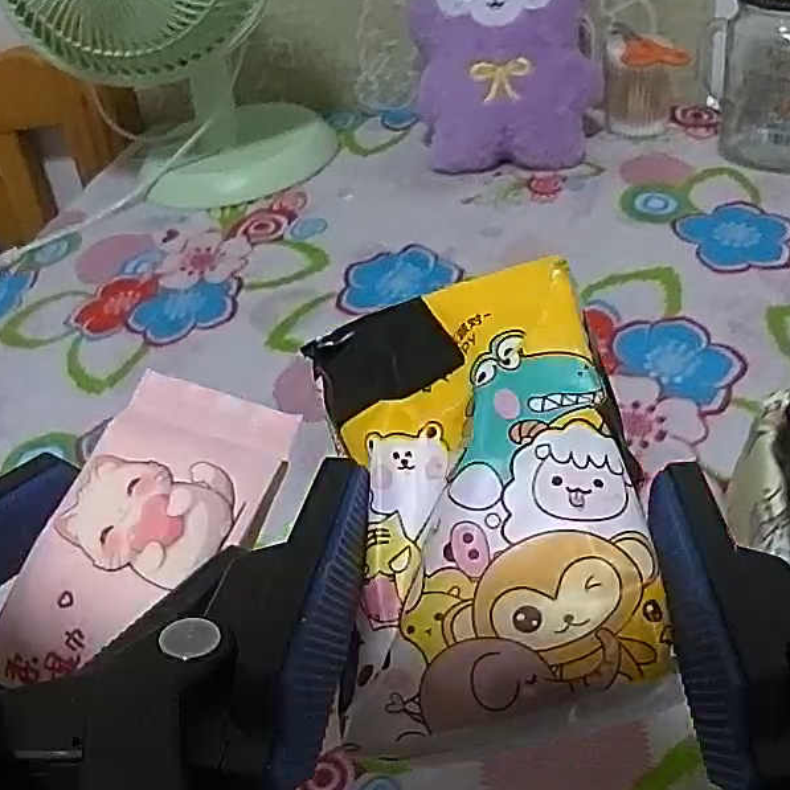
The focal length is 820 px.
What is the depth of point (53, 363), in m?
0.439
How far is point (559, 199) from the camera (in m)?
0.572
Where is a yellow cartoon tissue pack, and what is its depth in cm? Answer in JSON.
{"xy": [512, 593], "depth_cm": 10.2}
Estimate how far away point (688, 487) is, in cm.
10.6
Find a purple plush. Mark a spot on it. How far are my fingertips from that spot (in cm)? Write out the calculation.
Where the fingertips would meet: pixel (516, 503), depth ≈ 12.9 cm
Purple plush: pixel (512, 78), depth ≈ 58.5 cm
Forward = object depth − fingertip depth = 58.5 − 12.9 = 45.6 cm
Right of the fingertips ≈ 0.1 cm
Down from the fingertips ≈ -18.2 cm
Straight-line distance = √(forward² + right² + down²) = √(45.6² + 0.1² + (-18.2)²) = 49.1 cm
